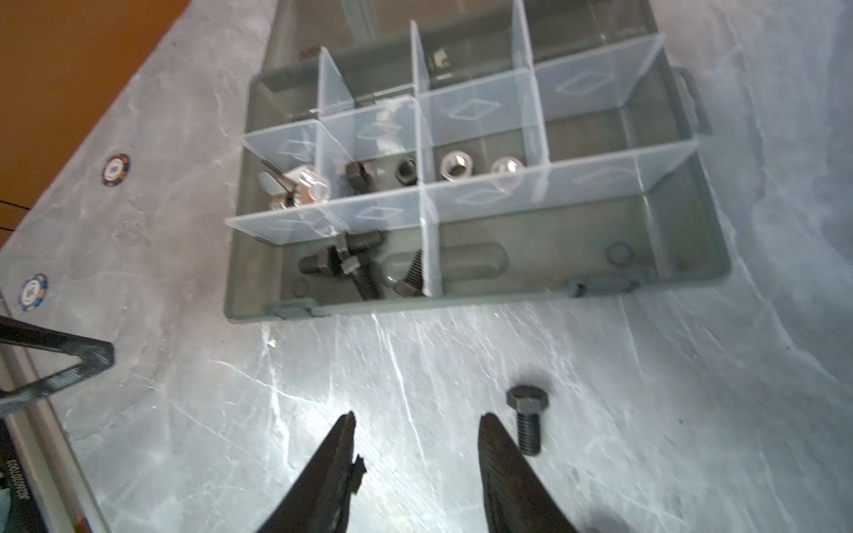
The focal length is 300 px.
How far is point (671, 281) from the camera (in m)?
0.15
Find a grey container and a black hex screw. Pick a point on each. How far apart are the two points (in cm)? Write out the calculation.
Grey container: pixel (549, 84), depth ≈ 19.2 cm
Black hex screw: pixel (525, 398), depth ≈ 17.6 cm
Difference across the image ≈ 18.3 cm
Depth difference = 19.2 − 17.6 = 1.6 cm
Total distance = √(difference across the image² + depth difference²) = √(18.3² + 1.6²) = 18.4 cm
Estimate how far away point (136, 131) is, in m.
0.36
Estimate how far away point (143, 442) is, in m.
0.26
